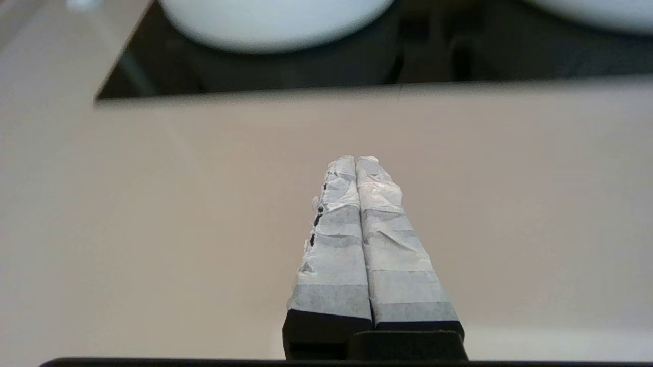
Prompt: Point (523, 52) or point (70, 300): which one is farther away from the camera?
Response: point (523, 52)

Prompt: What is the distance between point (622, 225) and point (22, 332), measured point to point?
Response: about 44.3 cm

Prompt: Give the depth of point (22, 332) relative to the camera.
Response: about 23.8 cm

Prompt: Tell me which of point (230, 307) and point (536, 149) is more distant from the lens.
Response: point (536, 149)

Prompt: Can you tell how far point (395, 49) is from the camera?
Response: about 36.0 cm

